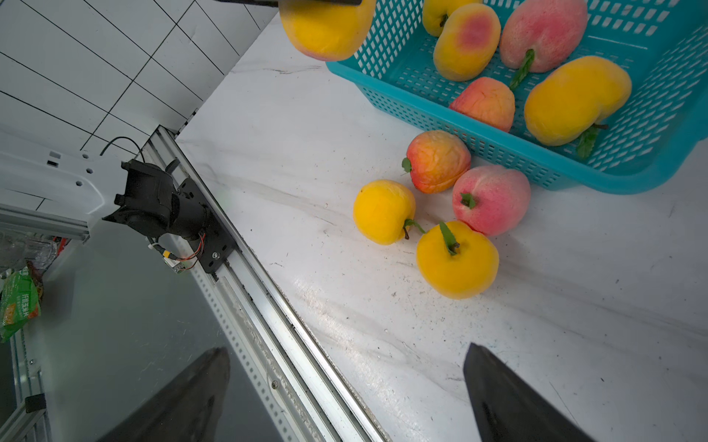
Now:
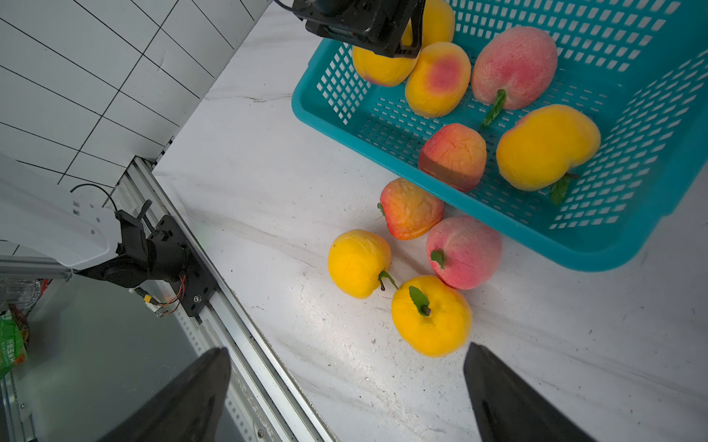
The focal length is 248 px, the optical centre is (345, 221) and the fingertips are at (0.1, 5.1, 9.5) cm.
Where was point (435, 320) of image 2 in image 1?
[463, 257]
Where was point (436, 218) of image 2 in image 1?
[463, 169]
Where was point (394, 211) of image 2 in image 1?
[422, 159]
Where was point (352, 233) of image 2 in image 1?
[379, 181]
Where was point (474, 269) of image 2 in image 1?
[503, 208]
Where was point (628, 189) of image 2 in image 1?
[661, 124]
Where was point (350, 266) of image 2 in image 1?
[378, 208]
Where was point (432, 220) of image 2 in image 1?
[458, 170]
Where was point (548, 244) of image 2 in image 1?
[583, 170]
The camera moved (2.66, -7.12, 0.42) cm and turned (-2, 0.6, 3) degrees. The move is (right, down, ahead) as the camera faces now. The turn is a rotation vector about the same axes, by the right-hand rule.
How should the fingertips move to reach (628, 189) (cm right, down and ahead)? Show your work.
Match in image 1: (661, 124)
Lens distortion: small
With the camera's turn undone = (661, 124) rotated by (2, -0.6, -3) degrees = (653, 99)
Shift in y = 99 - 189 = -90 px
Pixels from centre = 99 - 221 = -122 px
Depth = (focal length · move down - pixels from centre · move ahead) / shift = (248 · (-7.12) - (-122) · 0.42) / (-90) = (-1765.76 - (-51.24)) / (-90) = -1714.52 / (-90) = 19.1 cm
Right of the camera ≈ 21.9 cm
Down from the camera ≈ -2.3 cm
Offset = (right, down, depth) - fingertips = (21.9, -2.3, 19.1) - (0.1, 5.1, 9.5) = (21.8, -7.4, 9.6) cm
Is that point where the fingertips would close? no
